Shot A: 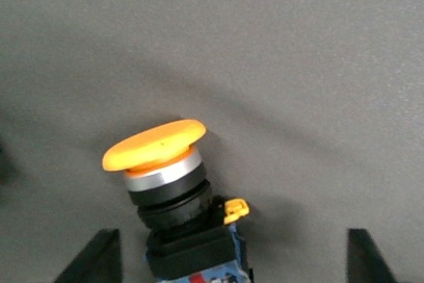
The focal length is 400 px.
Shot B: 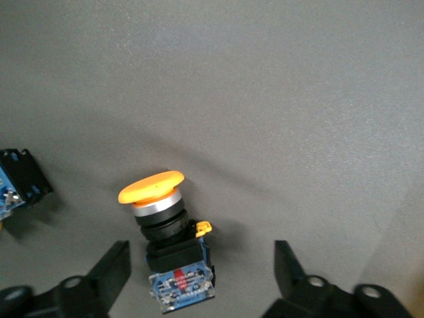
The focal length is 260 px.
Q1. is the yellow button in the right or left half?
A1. left

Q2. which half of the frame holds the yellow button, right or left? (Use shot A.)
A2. left

